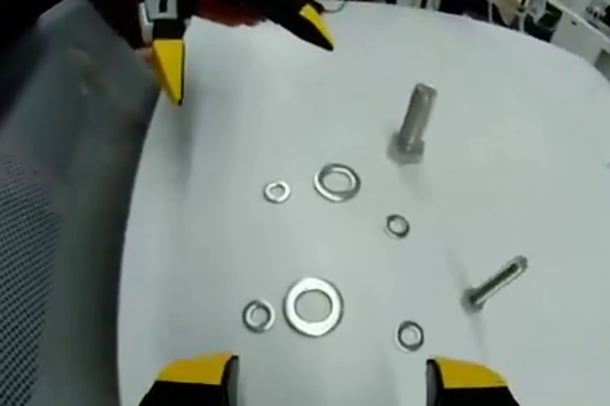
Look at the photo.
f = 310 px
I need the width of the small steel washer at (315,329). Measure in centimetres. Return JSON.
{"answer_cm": 3.5}
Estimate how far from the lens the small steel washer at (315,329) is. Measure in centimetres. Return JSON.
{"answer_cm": 17.4}
